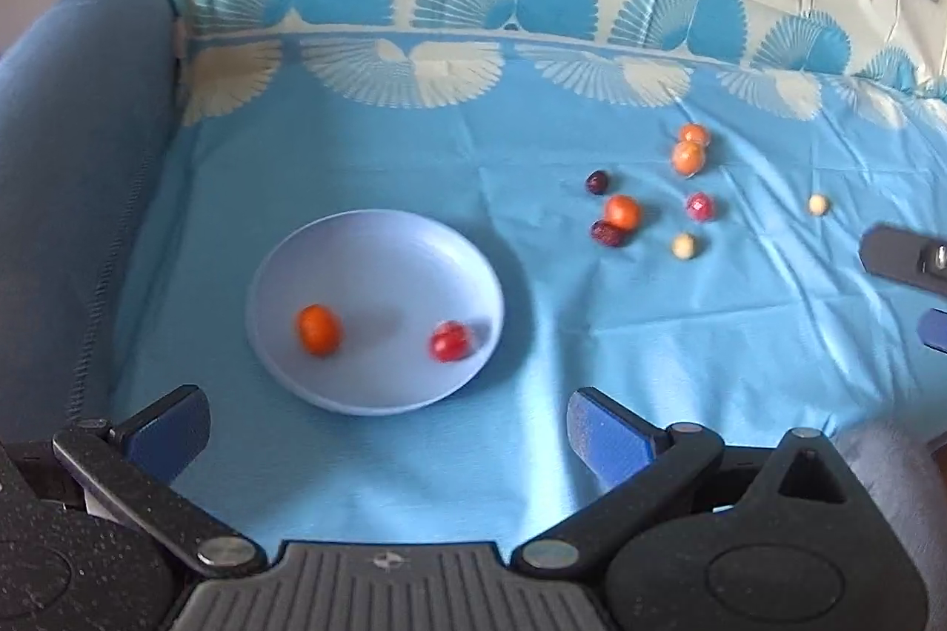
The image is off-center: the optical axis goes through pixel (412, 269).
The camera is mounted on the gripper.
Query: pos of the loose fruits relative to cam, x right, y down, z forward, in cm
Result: (21.3, -4.2, 48.1)
